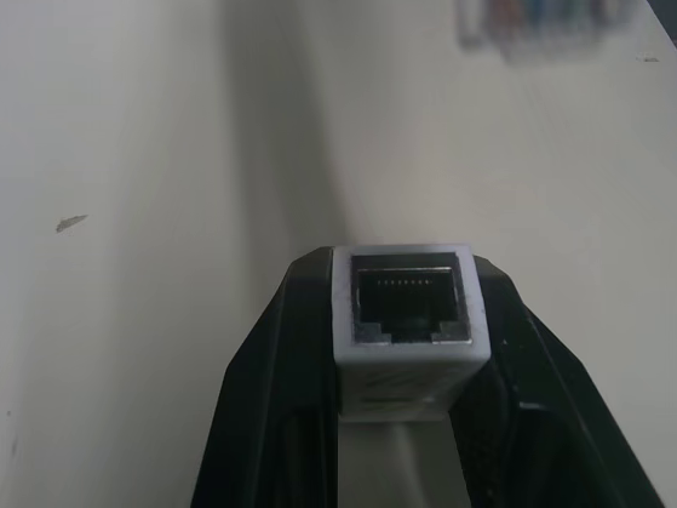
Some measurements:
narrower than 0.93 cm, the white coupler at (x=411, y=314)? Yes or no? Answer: No
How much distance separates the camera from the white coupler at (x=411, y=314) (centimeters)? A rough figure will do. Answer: Around 7 cm
